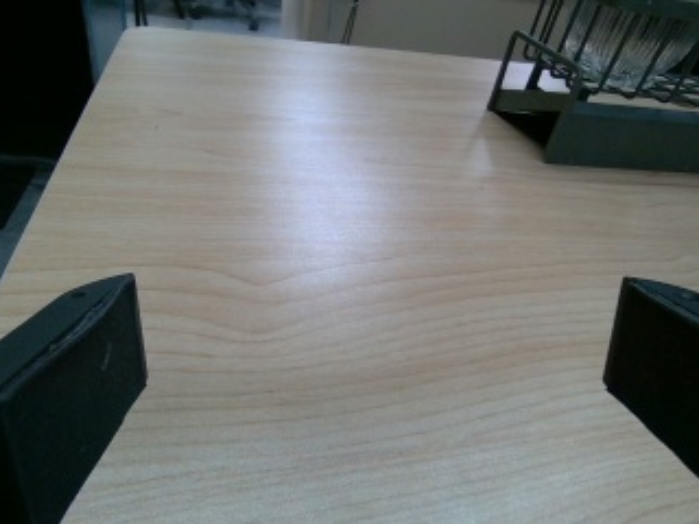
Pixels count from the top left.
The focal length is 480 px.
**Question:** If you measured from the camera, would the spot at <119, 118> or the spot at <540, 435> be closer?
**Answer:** Looks like the spot at <540, 435>.

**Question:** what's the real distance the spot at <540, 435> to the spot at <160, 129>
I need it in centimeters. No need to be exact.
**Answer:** Around 25 centimetres.

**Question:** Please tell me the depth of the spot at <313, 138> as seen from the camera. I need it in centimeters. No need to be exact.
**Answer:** Depth: 29 centimetres.

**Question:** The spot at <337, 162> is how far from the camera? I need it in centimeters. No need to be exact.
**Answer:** The spot at <337, 162> sits about 27 centimetres away.

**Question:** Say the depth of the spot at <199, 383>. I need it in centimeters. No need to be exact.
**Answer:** The camera is 15 centimetres from the spot at <199, 383>.

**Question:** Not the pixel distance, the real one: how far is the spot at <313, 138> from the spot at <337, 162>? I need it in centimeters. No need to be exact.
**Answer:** My estimate is 3 centimetres.

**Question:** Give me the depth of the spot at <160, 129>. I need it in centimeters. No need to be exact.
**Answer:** 27 centimetres, roughly.

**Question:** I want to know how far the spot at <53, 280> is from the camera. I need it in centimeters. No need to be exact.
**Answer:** I'd estimate 17 centimetres.

